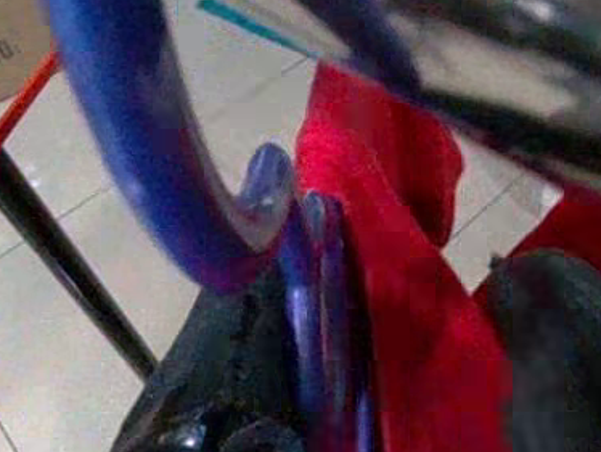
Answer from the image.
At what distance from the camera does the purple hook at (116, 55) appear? 2.1 inches, roughly.
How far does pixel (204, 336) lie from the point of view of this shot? I'd say 2.8 inches.
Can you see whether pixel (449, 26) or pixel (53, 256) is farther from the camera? Pixel (53, 256) is further away.
